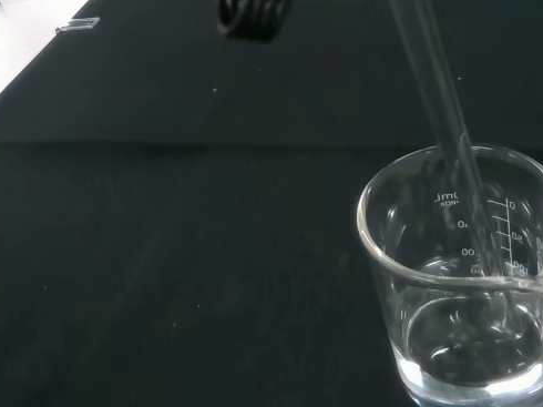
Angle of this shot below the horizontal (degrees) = 42
